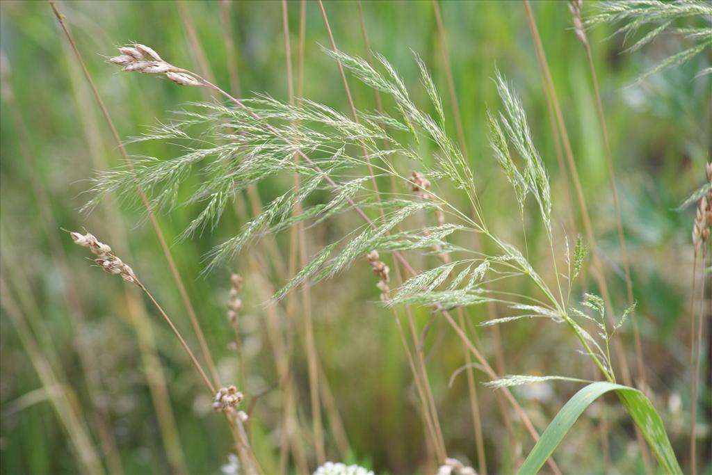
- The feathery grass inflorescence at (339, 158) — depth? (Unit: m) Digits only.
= 0.29
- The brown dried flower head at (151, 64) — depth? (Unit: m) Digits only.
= 0.29
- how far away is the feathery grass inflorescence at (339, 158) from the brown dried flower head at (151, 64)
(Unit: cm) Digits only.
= 6
